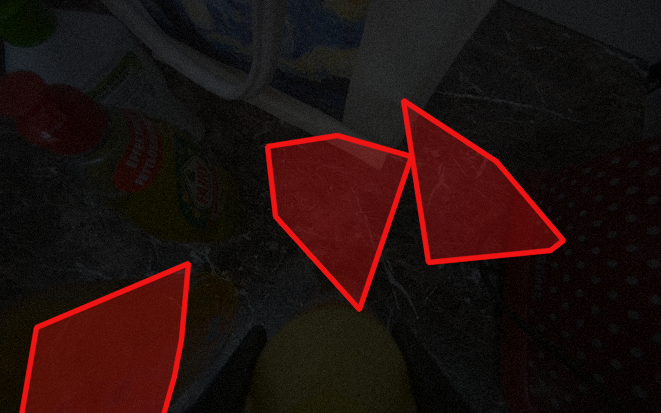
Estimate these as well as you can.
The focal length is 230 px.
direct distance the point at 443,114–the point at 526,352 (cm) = 30
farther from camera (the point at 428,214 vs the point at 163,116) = point at 428,214
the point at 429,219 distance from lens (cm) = 31
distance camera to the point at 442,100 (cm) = 35
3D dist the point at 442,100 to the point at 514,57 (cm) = 16
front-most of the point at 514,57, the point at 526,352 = point at 526,352
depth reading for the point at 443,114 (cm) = 35
